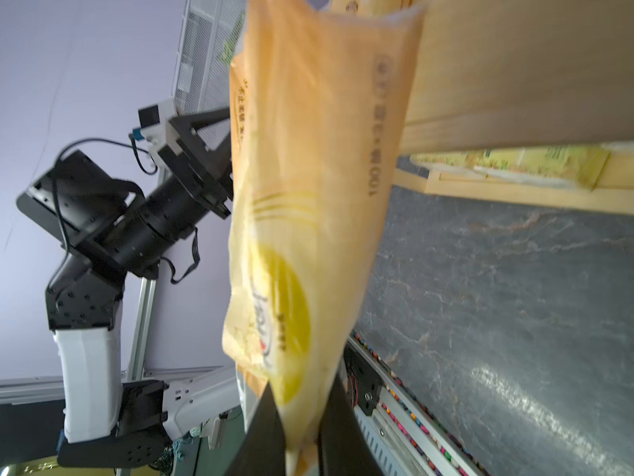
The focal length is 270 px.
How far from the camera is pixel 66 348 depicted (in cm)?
28.1

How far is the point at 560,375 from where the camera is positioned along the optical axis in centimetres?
27.7

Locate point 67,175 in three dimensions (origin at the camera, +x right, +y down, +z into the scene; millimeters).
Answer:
(-223, -52, 222)

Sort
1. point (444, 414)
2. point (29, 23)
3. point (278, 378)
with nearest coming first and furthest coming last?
point (278, 378)
point (444, 414)
point (29, 23)

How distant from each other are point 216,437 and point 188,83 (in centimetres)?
64.4

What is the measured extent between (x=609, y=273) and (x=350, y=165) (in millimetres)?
325

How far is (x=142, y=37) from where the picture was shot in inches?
20.40

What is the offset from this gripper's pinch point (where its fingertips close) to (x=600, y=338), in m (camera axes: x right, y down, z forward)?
(0.257, 0.035, 0.162)

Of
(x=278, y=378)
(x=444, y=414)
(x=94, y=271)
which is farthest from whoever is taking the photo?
(x=444, y=414)

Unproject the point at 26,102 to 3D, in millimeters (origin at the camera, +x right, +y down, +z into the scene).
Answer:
(-549, -237, 460)

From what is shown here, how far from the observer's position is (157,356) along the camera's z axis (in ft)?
2.214

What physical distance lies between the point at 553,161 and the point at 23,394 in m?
0.959

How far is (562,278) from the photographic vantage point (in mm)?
283

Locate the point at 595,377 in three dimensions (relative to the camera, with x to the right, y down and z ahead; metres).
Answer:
(0.246, 0.115, 0.257)

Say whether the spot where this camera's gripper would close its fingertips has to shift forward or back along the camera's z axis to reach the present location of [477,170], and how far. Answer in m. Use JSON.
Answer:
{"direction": "forward", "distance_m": 0.212}

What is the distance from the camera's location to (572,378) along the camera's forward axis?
0.270 m

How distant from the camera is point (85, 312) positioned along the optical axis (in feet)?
0.883

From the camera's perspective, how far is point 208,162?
239mm

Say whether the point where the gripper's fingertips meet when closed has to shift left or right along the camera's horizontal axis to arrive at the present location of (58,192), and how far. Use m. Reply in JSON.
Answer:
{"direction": "left", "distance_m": 0.224}

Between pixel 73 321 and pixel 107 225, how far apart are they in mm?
109

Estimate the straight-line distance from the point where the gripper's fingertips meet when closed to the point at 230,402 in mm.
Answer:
411

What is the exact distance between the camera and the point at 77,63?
48.2 centimetres

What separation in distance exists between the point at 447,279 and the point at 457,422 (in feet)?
0.539

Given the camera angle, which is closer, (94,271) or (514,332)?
(94,271)

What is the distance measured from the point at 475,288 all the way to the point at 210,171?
1.106 feet

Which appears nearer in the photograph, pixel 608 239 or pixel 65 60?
pixel 608 239

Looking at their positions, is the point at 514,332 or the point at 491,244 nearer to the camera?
the point at 514,332
